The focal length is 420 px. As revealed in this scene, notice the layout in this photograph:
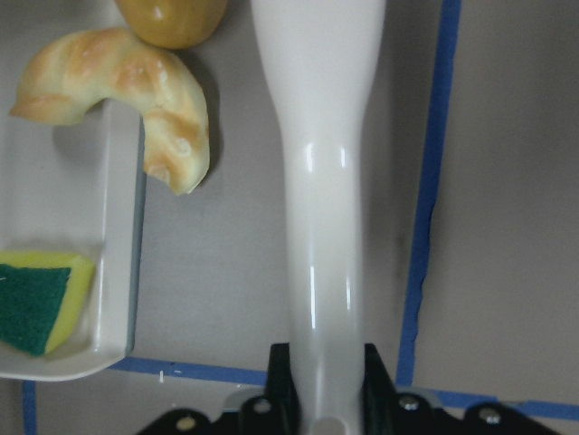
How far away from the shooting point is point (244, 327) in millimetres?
251

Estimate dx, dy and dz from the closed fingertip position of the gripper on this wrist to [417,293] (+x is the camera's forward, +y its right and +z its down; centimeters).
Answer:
(7.9, 6.0, -1.5)

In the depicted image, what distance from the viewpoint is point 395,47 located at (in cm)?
22.1

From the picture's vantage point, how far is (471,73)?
22.0 cm

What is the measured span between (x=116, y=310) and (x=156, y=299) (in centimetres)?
2.7

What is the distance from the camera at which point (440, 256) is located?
235mm

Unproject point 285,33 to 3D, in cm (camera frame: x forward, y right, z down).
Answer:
(11.7, -0.2, -5.1)

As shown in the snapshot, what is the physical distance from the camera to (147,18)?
0.637 ft

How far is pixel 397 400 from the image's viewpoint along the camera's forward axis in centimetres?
11.5

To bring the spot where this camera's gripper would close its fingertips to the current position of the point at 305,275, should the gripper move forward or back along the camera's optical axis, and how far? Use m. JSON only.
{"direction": "back", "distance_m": 0.034}

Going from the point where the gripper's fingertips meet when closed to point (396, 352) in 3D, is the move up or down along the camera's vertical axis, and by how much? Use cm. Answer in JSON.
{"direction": "down", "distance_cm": 2.1}

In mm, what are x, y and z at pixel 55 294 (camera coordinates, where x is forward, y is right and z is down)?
(237, -133, 43)

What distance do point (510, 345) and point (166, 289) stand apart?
7.97 inches

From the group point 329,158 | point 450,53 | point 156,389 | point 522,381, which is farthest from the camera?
point 156,389

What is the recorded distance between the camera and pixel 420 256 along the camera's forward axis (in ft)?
0.78

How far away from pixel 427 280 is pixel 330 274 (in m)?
0.13

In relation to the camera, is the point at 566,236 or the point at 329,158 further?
the point at 566,236

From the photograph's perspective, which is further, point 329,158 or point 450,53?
point 450,53

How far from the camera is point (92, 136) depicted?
0.24 metres

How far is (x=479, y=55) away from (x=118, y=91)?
0.19 meters

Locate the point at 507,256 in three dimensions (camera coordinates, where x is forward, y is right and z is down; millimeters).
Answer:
(232, 119, 21)

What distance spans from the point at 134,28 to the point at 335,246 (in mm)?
155

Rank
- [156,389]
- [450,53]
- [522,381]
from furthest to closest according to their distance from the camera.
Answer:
1. [156,389]
2. [522,381]
3. [450,53]

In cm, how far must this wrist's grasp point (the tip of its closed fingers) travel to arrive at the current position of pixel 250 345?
10.1

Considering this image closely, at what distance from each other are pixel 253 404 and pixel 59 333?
185mm

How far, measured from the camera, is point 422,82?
0.22 m
